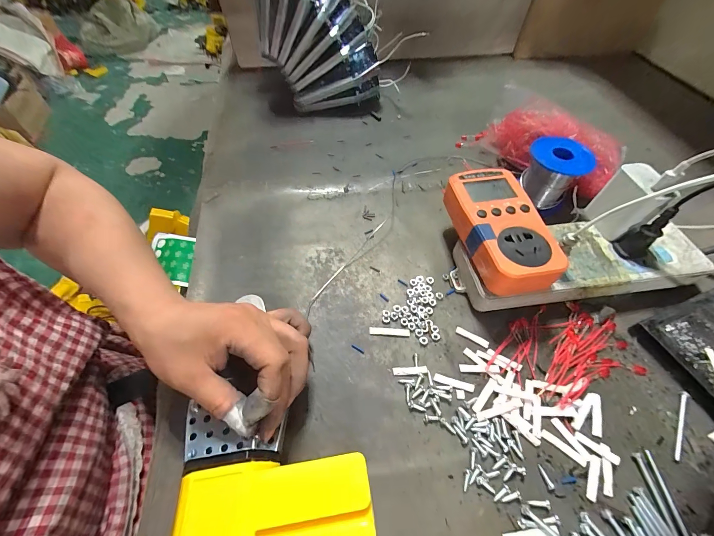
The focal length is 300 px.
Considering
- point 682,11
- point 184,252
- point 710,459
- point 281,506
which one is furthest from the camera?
point 682,11

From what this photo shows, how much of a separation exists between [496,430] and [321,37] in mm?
524

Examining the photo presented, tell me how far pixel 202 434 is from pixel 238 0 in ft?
2.358

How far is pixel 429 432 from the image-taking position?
0.756ft

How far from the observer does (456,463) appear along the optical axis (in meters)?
0.219

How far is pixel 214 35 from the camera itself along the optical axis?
2205 mm

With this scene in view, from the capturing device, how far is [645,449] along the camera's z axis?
22.4 centimetres

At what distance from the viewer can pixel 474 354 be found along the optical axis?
26.3 cm

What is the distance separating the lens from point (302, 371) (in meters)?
0.216

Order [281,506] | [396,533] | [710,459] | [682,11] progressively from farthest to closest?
[682,11]
[710,459]
[396,533]
[281,506]

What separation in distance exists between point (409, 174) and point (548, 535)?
1.194 ft

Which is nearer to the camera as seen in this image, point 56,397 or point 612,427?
point 56,397

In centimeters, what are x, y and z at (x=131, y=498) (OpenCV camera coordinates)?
(-17.8, 18.2, 23.9)

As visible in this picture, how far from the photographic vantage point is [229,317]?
199 millimetres

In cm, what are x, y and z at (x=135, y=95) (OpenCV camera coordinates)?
(-156.5, -122.1, 214.0)

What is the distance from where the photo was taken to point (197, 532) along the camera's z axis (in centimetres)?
16.0

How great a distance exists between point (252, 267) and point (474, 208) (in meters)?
0.227

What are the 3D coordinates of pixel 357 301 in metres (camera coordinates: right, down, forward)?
(0.000, 0.033, 0.293)

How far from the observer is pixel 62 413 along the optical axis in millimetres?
218

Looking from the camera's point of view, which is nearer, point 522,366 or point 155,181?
point 522,366

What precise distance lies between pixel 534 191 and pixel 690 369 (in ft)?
0.702

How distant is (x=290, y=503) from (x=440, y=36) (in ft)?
2.472
